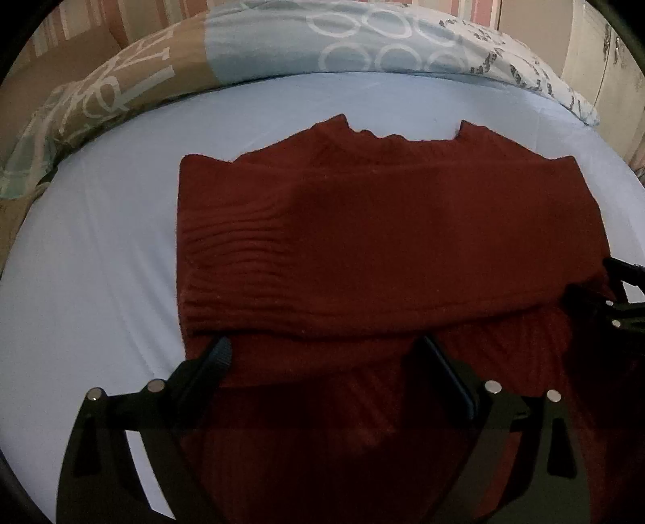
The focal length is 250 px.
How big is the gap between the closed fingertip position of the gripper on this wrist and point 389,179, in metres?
0.102

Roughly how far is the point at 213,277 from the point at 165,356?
6.0cm

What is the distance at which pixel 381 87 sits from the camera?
0.295 meters

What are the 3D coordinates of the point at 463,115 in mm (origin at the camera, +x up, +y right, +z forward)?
(200, 189, 250)

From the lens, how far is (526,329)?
0.343ft

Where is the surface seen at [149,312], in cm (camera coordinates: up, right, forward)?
(-3.2, -11.3, 13.2)

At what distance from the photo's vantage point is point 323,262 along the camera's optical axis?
0.403ft

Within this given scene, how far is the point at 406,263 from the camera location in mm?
122

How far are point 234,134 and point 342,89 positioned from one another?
0.174m

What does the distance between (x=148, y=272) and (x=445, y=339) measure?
0.194 meters

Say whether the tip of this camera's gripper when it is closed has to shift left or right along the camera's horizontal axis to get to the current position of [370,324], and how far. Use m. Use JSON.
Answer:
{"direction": "right", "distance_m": 0.021}

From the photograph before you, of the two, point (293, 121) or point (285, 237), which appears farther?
point (293, 121)

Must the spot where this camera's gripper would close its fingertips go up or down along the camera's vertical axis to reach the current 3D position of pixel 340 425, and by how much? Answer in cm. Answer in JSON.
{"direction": "down", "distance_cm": 3.7}

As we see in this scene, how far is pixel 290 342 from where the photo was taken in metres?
0.106

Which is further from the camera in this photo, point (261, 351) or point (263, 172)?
point (263, 172)

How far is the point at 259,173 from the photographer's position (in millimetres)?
159

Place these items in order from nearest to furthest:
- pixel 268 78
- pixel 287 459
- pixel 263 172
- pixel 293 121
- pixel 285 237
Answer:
pixel 287 459
pixel 285 237
pixel 263 172
pixel 293 121
pixel 268 78

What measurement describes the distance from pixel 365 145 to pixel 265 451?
21.9 cm

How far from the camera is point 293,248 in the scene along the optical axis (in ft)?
0.411

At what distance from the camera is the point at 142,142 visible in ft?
0.880

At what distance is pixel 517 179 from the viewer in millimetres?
156

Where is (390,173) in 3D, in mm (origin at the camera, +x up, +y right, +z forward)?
(60, 44, 154)

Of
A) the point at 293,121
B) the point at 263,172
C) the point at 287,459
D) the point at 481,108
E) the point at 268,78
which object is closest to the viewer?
the point at 287,459

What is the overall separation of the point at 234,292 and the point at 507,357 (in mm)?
145

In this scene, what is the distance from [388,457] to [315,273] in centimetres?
9.5

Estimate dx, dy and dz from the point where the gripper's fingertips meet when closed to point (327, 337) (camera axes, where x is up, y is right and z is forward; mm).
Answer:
(3, 2, -24)
